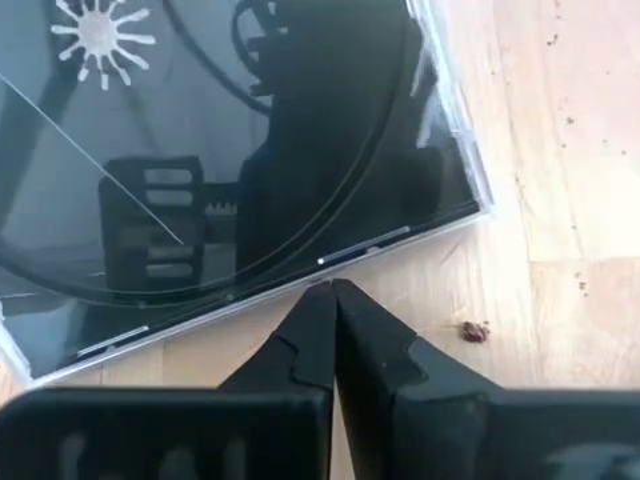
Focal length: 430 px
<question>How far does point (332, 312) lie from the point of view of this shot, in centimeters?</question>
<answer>9 centimeters.</answer>
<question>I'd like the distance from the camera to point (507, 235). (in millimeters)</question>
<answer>106 millimeters.</answer>
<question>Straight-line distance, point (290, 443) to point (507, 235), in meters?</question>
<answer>0.09 meters.</answer>
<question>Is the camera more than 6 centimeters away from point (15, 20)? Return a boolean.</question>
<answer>True</answer>
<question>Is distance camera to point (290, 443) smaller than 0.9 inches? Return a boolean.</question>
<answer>False</answer>
